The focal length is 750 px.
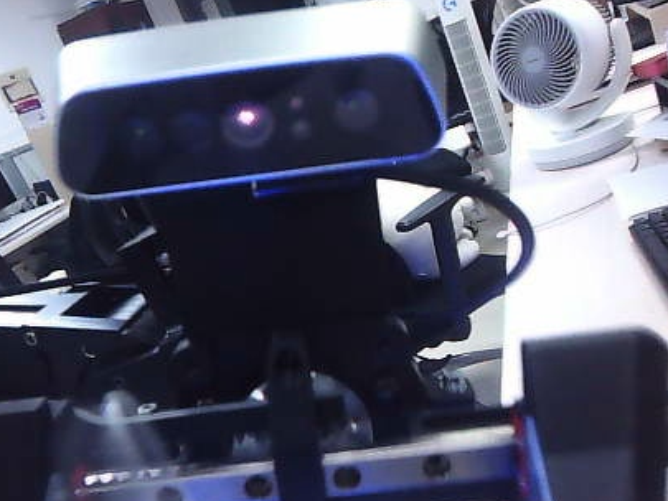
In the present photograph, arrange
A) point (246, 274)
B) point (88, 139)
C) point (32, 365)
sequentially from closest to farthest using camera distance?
1. point (88, 139)
2. point (246, 274)
3. point (32, 365)

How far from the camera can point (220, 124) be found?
140mm

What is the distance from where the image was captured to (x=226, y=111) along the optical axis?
0.456 feet

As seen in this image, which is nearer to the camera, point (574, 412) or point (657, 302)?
point (574, 412)

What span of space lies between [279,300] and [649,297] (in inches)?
30.93

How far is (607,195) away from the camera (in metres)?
1.202

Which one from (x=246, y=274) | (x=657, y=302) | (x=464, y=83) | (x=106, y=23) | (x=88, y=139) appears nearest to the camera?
(x=88, y=139)

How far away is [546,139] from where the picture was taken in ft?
4.782

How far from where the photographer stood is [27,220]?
3475 mm

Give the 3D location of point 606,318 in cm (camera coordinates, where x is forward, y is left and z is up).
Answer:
(86.1, -30.8, -7.8)

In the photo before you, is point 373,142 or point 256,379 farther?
point 256,379

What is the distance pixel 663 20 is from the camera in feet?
6.164

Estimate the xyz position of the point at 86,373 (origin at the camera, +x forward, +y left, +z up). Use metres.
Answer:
(0.271, 0.091, -0.045)

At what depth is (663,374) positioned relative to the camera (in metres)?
0.152

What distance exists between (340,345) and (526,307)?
81.1 centimetres

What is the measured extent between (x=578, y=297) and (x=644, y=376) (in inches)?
32.05

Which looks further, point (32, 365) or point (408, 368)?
point (32, 365)

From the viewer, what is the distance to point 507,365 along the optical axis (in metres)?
0.842

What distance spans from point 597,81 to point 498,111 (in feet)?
6.692

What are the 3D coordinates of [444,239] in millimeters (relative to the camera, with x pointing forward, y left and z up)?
(1662, -243, 23)

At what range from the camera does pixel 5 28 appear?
14.400ft

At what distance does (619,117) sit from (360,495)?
4.473ft

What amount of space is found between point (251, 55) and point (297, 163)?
22 mm
